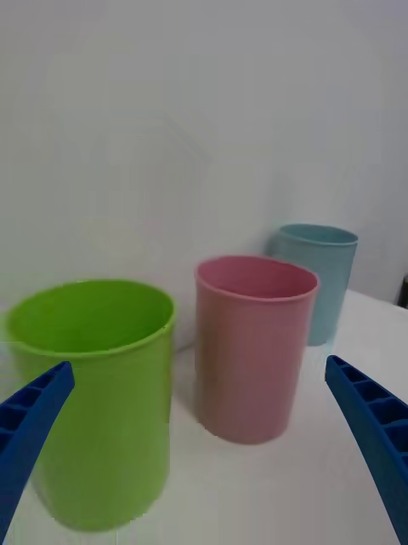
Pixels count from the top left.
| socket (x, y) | Socket not visible |
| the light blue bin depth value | 63.4 centimeters |
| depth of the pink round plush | Pink round plush not found |
